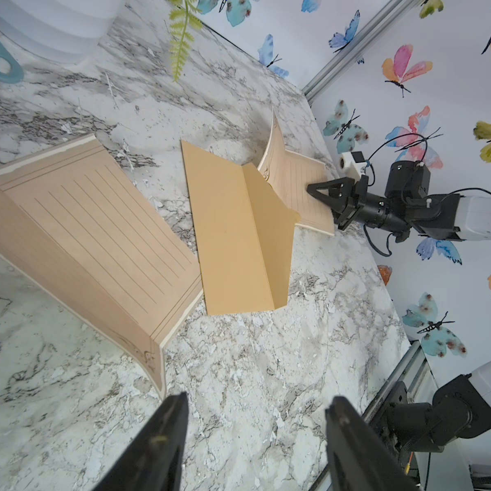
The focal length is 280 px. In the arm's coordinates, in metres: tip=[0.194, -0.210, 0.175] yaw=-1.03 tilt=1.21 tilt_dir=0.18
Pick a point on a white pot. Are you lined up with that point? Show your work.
White pot: pixel (60, 29)
Going straight down, the gripper lands at: (95, 429)
Gap right in the picture: about -0.132 m
Gap up in the picture: about 0.281 m
Picture right, in the arm's axes = (cos(yaw), sin(yaw)) = (cos(-1.03), sin(-1.03)) = (0.515, -0.857)
Picture up, in the arm's axes = (-sin(yaw), cos(yaw)) = (0.857, 0.515)
Move = gap right * picture right + gap up * picture up = -0.132 * (0.515, -0.857) + 0.281 * (0.857, 0.515) = (0.173, 0.258) m
New position = tip + move = (0.194, -0.210) + (0.173, 0.258) = (0.367, 0.048) m
Length of the move = sqrt(0.173^2 + 0.258^2) = 0.311 m
Lined up (within 0.02 m)? 0.311 >= 0.02, so no
